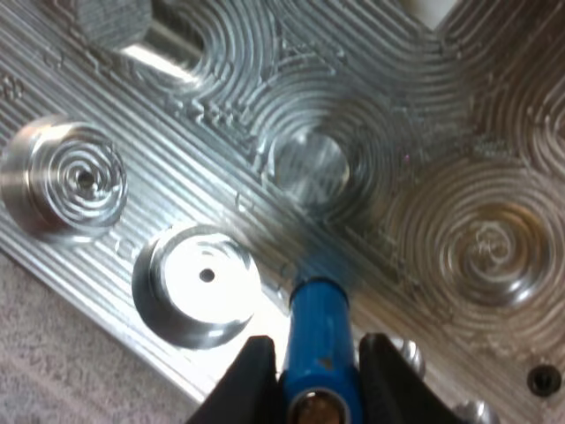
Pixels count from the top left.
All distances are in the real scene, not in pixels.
Operator: How far would I have to move to get from point (265, 19) to point (6, 118) in a straight line? No need to be exact. Reply in plain English.
Robot: The segment joining point (265, 19) and point (6, 118) has a length of 8cm.
Operator: Give an estimate of the distance between point (31, 215) and point (189, 301). No need to be exact. Reply in plain English.
Robot: Straight-line distance, point (31, 215) to point (189, 301): 6cm.
Operator: is point (265, 19) further away than 30cm from cam
Robot: no
Operator: Along the viewing direction, how far away is point (122, 257)? No need to be exact. Reply in plain English.
Robot: The picture puts point (122, 257) at a depth of 17cm.
Operator: Check whether the distance from the camera to point (189, 301) is below 30cm.
Robot: yes
Operator: So how far away from us is point (31, 215) in this picture? No need to be exact. Reply in plain English.
Robot: Along the camera's viewing axis, point (31, 215) is 17cm out.
